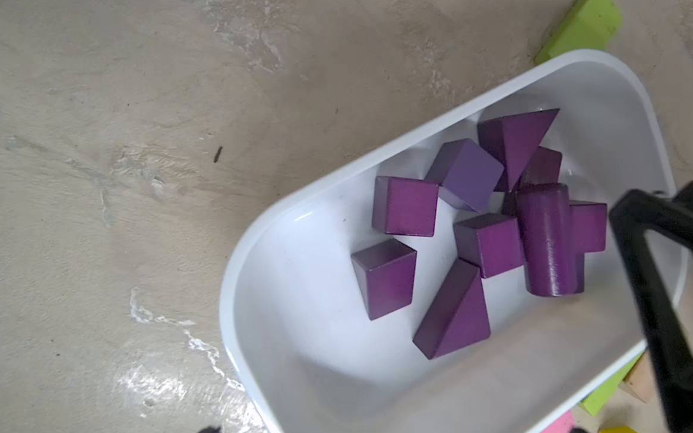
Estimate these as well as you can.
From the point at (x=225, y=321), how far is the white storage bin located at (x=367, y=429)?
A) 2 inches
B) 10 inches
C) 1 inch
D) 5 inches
D

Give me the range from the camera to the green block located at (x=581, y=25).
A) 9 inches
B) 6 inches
A

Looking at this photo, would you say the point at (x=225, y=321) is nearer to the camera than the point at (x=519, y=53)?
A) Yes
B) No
A

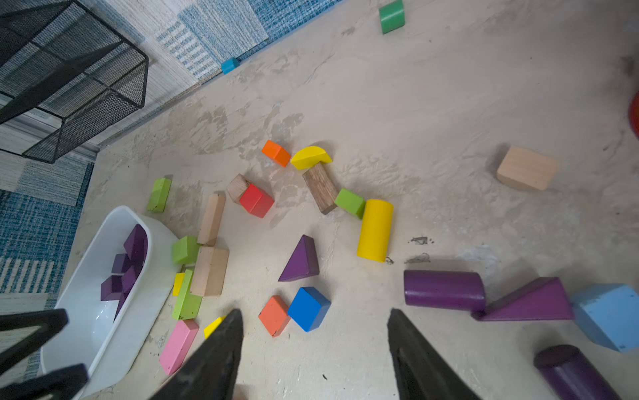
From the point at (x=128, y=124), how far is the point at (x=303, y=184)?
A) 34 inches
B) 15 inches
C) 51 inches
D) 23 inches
D

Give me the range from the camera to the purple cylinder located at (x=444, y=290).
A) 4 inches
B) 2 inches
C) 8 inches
C

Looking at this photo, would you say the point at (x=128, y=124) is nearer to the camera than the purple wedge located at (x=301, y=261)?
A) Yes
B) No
B

